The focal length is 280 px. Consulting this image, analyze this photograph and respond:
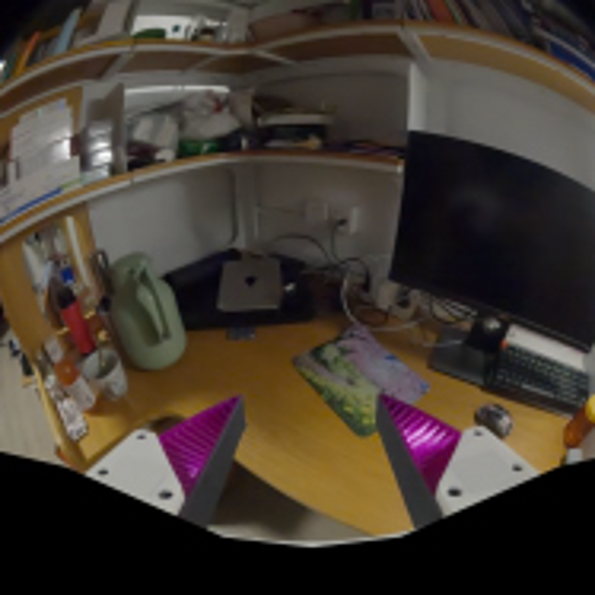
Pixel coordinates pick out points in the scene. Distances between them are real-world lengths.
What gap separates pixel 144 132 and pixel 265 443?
0.709 meters

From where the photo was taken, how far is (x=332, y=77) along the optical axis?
2.096 feet

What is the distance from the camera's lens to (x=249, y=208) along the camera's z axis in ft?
3.468

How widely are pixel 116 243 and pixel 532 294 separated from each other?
1068mm

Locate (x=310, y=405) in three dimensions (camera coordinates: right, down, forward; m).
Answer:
(0.024, 0.222, 0.542)

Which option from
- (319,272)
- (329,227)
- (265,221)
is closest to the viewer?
(329,227)

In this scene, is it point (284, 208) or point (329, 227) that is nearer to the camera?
point (329, 227)

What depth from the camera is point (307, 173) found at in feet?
2.897

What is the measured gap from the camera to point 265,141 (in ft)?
2.148

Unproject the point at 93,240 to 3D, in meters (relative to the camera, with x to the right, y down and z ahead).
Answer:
(-0.524, -0.143, 0.556)

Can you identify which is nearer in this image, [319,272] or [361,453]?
[361,453]

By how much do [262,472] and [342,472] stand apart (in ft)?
0.457

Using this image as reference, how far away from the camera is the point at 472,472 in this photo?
66 mm

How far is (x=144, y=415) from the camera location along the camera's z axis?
0.494 m

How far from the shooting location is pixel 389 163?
0.481 meters

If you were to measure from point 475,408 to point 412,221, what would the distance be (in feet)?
1.442

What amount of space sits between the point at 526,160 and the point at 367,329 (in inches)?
22.67

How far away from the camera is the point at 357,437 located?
47.4 centimetres

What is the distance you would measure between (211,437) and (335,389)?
49.6 centimetres

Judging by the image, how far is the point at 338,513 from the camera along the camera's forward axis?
0.346m

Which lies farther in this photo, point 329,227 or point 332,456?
point 329,227

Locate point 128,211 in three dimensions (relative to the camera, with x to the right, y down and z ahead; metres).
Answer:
(-0.509, -0.254, 0.693)

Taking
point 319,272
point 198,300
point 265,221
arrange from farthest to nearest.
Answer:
point 265,221 > point 319,272 > point 198,300
